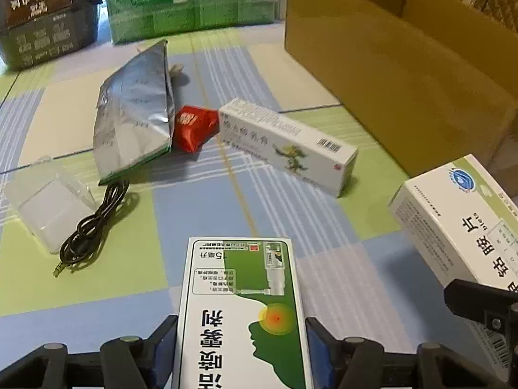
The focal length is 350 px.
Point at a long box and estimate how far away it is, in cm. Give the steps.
Pixel: (288, 146)
Opposite edges: (273, 167), (296, 120)
Span in pixels = √((296 − 273)² + (167 − 120)²) = 52 px
Actual span ≈ 4.5 cm
Depth = focal length × actual span ÷ span in pixels = 350 × 4.5 ÷ 52 = 30.3 cm
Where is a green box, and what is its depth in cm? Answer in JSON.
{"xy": [241, 330], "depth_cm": 14.1}
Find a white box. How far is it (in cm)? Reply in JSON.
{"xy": [481, 240], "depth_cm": 15.2}
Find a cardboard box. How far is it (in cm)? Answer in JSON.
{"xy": [415, 81], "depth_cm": 24.3}
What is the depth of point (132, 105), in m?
0.288
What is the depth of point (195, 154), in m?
0.315
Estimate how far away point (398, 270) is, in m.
0.242
